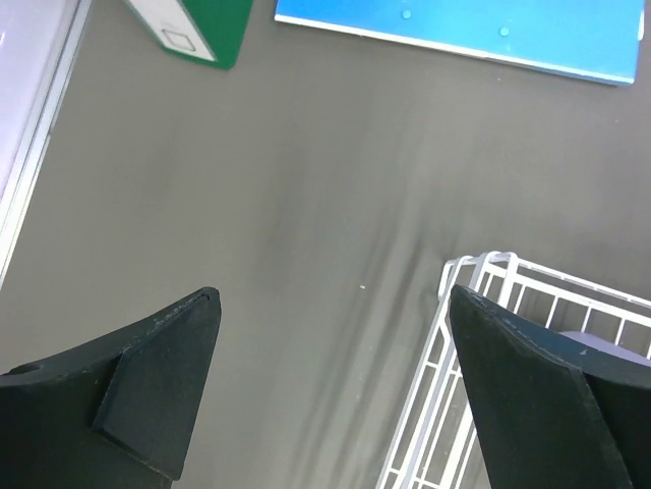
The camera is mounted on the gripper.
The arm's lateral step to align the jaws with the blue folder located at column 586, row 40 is 22.0 centimetres right.
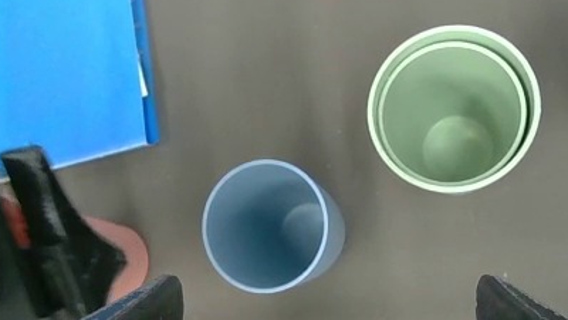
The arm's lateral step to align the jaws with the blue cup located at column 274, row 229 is 4.6 centimetres left.
